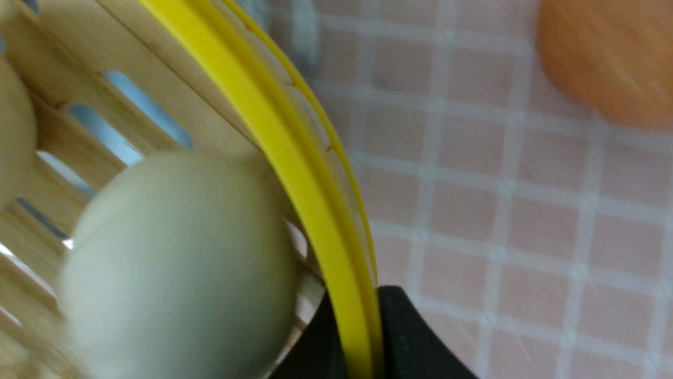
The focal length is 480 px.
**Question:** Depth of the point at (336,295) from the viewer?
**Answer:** The point at (336,295) has a depth from the camera of 8.2 cm.

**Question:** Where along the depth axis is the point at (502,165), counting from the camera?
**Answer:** The depth of the point at (502,165) is 29.5 cm.

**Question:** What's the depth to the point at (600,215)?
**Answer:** The point at (600,215) has a depth from the camera of 28.8 cm.

